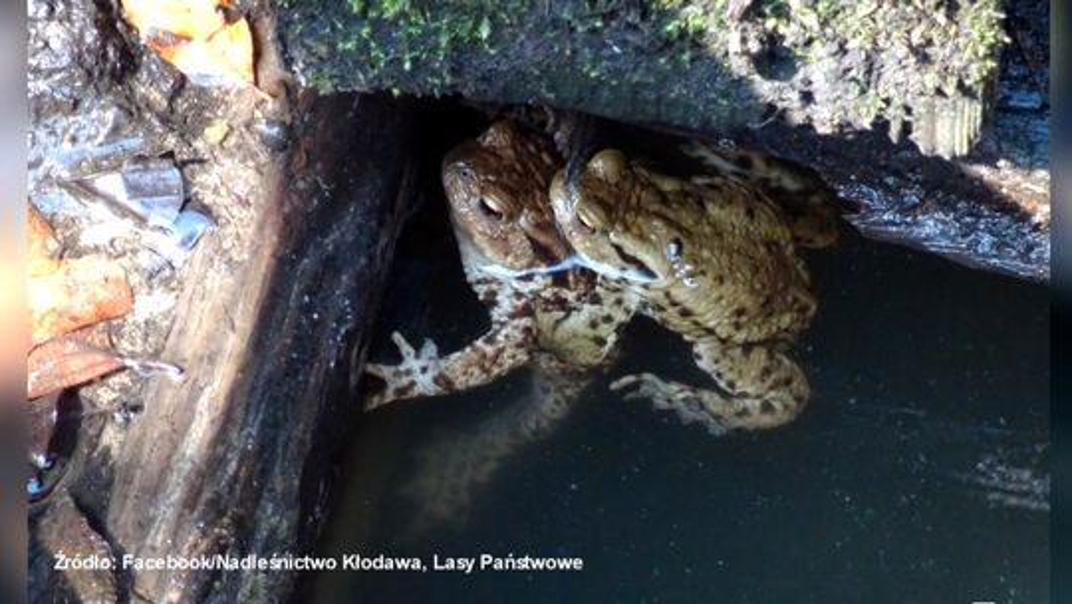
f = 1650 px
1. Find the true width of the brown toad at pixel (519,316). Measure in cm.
6.7 centimetres.
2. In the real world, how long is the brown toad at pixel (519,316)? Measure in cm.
12.1 centimetres.
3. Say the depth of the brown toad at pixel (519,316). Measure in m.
0.512 metres.
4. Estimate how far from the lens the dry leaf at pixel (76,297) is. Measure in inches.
16.0 inches.
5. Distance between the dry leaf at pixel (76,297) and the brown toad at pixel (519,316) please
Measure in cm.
15.1 centimetres.
